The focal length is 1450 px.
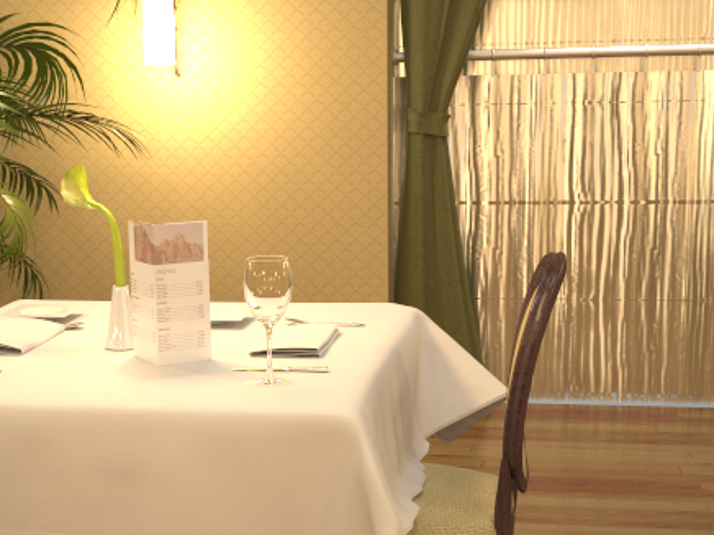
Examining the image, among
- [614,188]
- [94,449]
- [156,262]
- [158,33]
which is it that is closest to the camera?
[94,449]

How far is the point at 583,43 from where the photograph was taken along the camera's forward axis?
18.3 ft

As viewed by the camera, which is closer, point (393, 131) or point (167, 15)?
point (167, 15)

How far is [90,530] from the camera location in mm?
2488

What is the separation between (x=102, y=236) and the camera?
18.7ft

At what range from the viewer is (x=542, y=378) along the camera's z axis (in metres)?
5.72

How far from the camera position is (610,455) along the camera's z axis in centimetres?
494

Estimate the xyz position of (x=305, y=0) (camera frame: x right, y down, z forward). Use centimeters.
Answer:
(-20, -98, 547)

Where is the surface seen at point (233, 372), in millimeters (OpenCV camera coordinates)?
(-234, 198, 2731)

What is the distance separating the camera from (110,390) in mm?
2586

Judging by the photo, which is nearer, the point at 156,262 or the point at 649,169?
the point at 156,262

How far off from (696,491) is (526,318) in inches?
73.8

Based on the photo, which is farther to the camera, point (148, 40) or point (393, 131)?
point (393, 131)

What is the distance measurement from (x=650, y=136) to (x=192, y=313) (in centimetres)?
313

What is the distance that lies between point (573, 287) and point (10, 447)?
11.5ft

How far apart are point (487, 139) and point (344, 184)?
571mm

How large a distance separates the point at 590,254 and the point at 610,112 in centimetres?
53

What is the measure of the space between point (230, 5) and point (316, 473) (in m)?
3.37

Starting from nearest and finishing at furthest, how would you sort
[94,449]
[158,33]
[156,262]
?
[94,449]
[156,262]
[158,33]

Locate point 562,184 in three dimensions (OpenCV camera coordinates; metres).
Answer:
(0.77, -0.31, 5.63)

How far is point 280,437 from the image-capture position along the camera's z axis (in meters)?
2.43

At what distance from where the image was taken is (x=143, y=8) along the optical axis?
5.25 metres

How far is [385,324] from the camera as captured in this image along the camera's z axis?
3.21 meters
